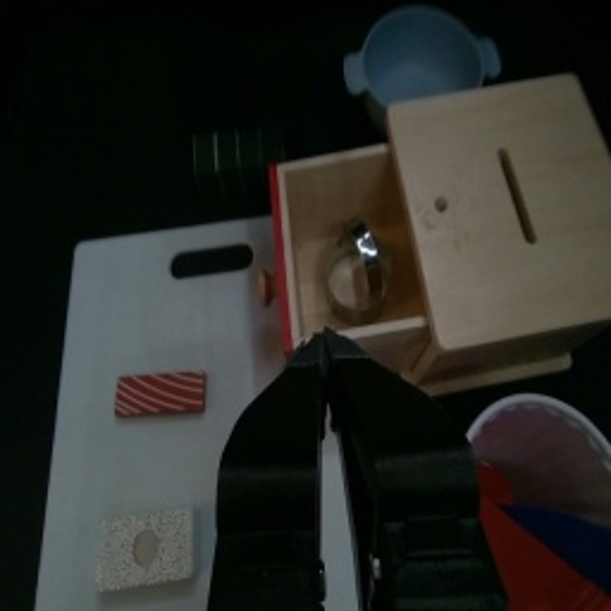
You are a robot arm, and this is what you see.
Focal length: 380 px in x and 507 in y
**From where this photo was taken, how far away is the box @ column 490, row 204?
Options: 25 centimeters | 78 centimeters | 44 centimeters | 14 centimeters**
25 centimeters

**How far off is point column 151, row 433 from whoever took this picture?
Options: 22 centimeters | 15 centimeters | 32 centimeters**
32 centimeters

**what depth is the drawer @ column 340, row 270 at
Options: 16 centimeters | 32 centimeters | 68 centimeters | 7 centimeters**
32 centimeters

